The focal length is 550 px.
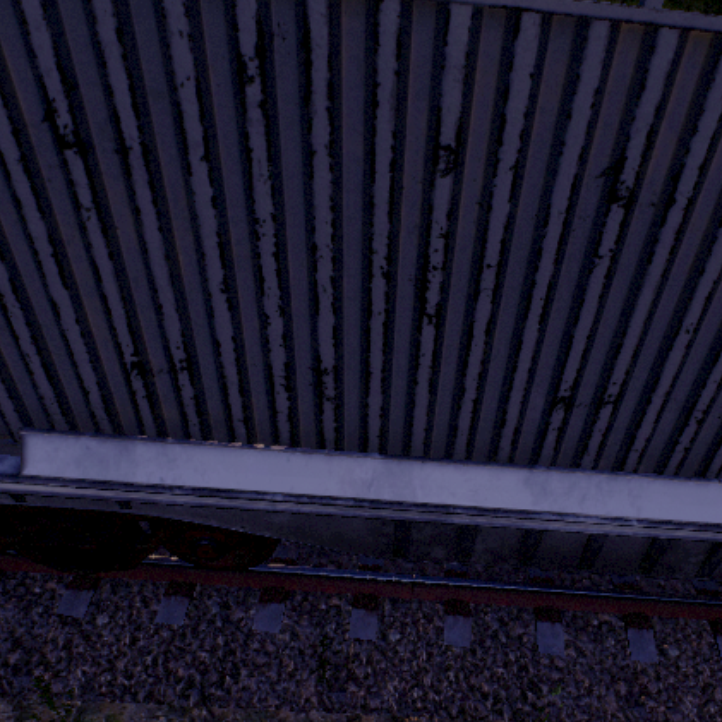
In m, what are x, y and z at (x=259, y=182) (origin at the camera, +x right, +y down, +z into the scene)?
(-0.45, -0.80, 2.77)

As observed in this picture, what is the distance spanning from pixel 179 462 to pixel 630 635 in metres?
3.79

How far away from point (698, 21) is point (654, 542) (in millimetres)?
3015

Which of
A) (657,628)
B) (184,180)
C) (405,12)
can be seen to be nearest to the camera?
(405,12)

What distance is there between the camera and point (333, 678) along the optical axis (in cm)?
397

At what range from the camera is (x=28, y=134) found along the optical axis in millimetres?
2829

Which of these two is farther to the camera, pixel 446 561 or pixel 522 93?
pixel 446 561

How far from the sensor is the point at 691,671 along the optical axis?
388cm

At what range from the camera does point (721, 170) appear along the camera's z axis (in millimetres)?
2480

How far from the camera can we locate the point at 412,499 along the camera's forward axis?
11.3 ft

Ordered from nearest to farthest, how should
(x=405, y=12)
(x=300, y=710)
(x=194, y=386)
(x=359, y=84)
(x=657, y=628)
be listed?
(x=405, y=12) → (x=359, y=84) → (x=194, y=386) → (x=300, y=710) → (x=657, y=628)

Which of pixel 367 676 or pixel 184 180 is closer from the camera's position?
pixel 184 180

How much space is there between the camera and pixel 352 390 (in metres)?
3.34

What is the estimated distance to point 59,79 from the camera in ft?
8.75

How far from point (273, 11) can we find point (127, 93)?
720mm

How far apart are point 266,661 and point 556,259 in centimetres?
357

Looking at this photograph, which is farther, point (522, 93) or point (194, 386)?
point (194, 386)

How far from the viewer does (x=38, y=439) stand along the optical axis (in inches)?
145

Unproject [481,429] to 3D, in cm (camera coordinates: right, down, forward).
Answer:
(77, 44, 338)

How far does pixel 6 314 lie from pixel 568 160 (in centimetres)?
303

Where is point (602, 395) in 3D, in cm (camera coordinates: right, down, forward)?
(144, 21, 311)

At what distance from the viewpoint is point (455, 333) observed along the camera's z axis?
10.0 feet

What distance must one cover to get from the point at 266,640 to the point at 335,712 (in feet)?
2.59
